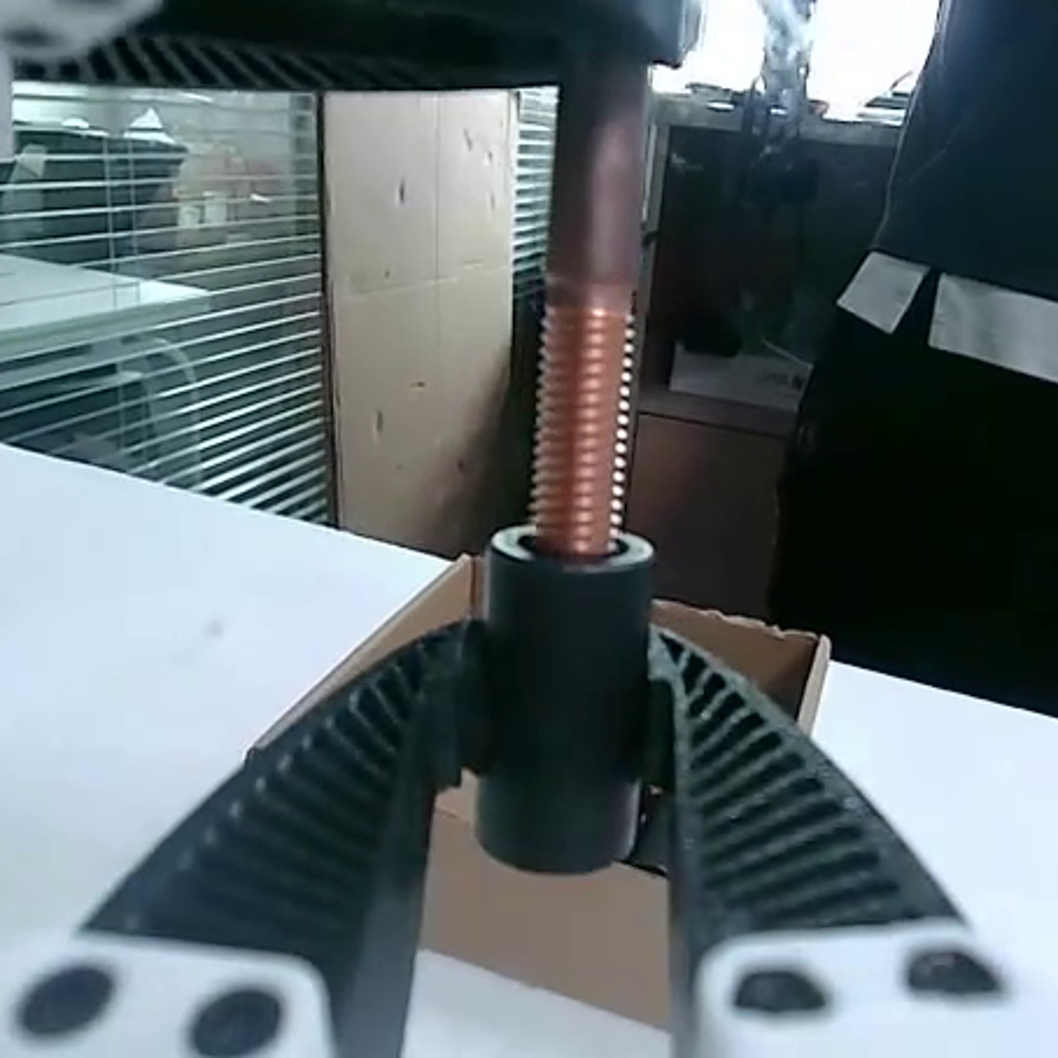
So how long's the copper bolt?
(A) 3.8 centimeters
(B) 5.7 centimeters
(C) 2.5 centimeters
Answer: B
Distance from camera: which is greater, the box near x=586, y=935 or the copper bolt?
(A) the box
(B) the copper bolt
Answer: A
